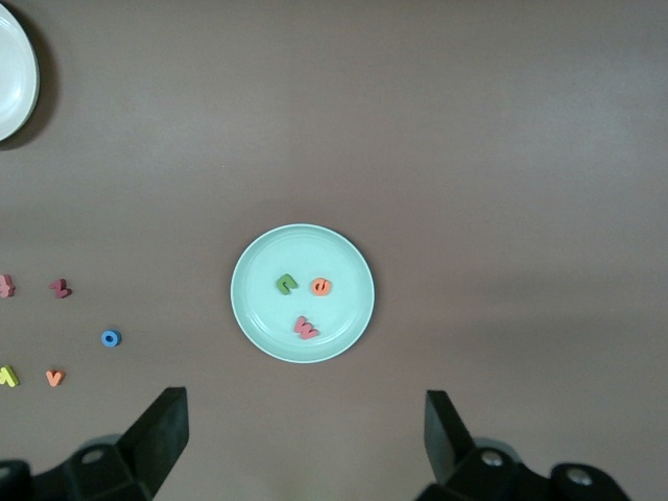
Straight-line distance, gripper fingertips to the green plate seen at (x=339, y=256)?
about 16.0 in
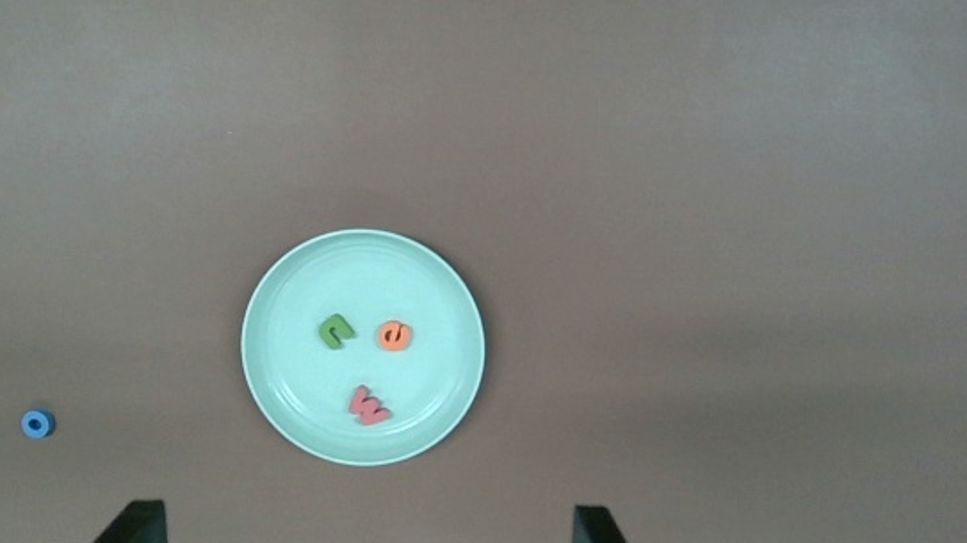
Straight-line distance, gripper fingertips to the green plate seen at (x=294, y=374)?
about 17.2 in
